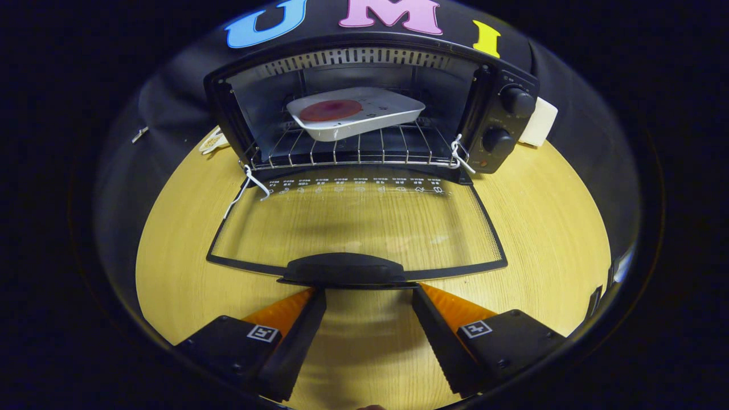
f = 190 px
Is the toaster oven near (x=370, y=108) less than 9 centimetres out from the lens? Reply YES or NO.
NO
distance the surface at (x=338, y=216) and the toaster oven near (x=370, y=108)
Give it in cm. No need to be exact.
Approx. 15 centimetres
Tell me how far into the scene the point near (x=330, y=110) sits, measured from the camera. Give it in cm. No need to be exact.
Approx. 19 centimetres
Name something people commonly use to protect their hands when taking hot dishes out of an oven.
Oven mitts
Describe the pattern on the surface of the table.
Light wood grain
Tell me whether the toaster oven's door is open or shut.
The toaster oven's door is open.
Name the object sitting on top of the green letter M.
The letter M is pink, not green, and nothing can be seen sitting on it.
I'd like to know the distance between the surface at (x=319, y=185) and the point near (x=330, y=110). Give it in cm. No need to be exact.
Approx. 11 centimetres
